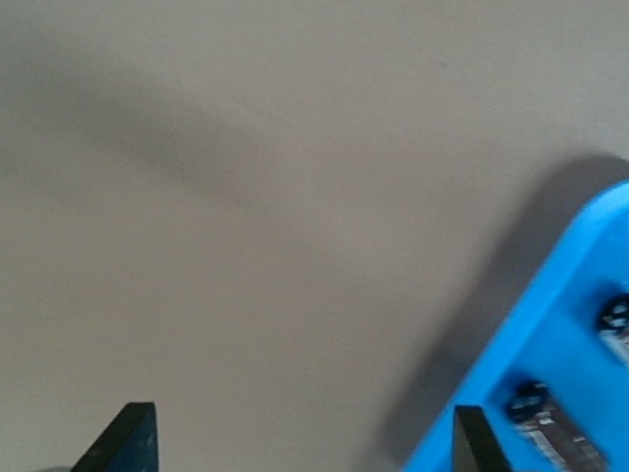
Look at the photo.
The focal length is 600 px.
At what distance from the camera does pixel 134,168 appear? Reply in plain English.
The scene depth at pixel 134,168 is 12.4 inches.
At what distance from the camera does pixel 39,323 appear? Reply in plain English.
The scene depth at pixel 39,323 is 13.9 inches.
At what distance from the camera does pixel 85,119 appear? Reply in plain English.
The scene depth at pixel 85,119 is 12.2 inches.
At what distance from the camera does pixel 219,131 appear? Reply in plain English.
The scene depth at pixel 219,131 is 12.0 inches.
